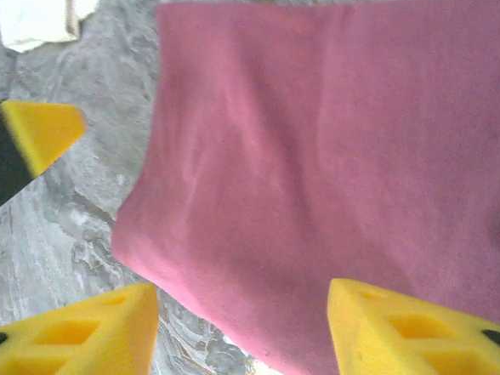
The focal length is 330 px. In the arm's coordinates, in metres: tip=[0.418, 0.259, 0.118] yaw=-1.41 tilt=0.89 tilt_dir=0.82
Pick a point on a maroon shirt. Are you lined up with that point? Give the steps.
Maroon shirt: at (332, 137)
Going straight down, the gripper lands at: (359, 271)
Offset right in the picture ≈ -0.006 m
Offset up in the picture ≈ 0.071 m
Picture right, in the arm's axes = (cos(yaw), sin(yaw)) = (cos(-1.41), sin(-1.41)) = (0.160, -0.987)
Picture up, in the arm's axes = (-sin(yaw), cos(yaw)) = (0.987, 0.160)
Move = offset right · picture right + offset up · picture up = -0.006 · (0.160, -0.987) + 0.071 · (0.987, 0.160) = (0.069, 0.017) m
Target = tip + move = (0.418, 0.259) + (0.069, 0.017) = (0.487, 0.276) m
Length of the move = √(0.069² + 0.017²) = 0.071 m
Lined up (within 0.02 m)? 0.071 ≥ 0.02, so no
